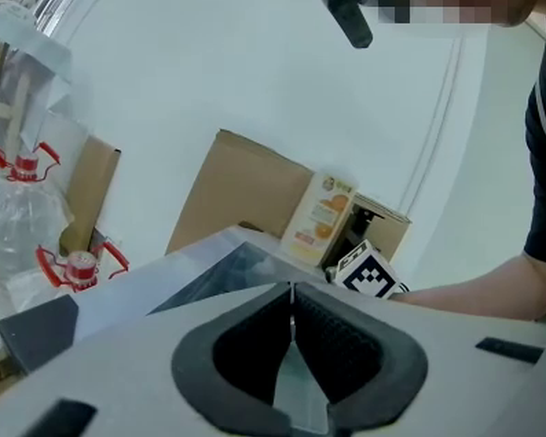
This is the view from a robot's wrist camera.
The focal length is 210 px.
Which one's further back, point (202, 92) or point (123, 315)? Point (202, 92), I'd say.
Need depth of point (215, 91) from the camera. It's about 57.3 cm away.
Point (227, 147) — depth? 57.1 cm, roughly.
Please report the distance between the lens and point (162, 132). Point (162, 132) sits about 62.0 cm away.
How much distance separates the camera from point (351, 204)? Estimated at 45.5 cm.
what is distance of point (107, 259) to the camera Around 50.3 cm.
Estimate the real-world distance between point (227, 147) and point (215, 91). About 20.4 cm apart.
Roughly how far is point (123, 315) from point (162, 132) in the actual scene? Around 64.6 cm, point to point.
